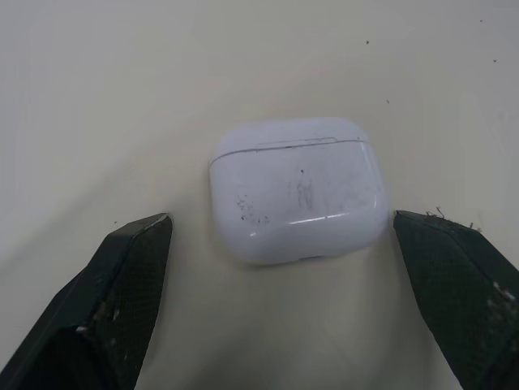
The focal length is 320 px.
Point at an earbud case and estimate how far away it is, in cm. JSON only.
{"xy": [297, 189], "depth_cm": 8.7}
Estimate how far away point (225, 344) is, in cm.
8.9
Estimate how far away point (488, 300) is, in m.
0.06
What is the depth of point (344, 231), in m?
0.09
